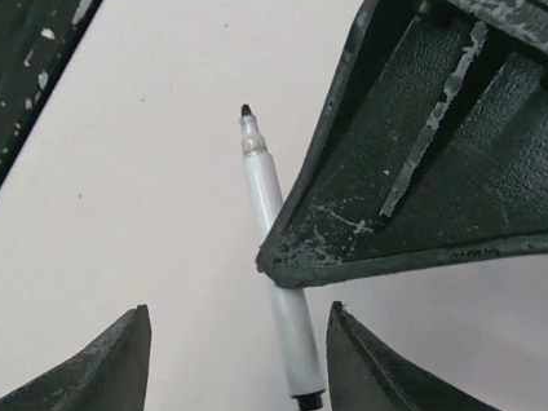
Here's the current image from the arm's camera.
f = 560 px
(1) The white pen — left of the gripper or not? Write 1 for yes and 0 for no.
Solution: 0
(2) What is the distance between the camera and the white pen? Round it. Tell me briefly.
Solution: Somewhere near 15 centimetres.
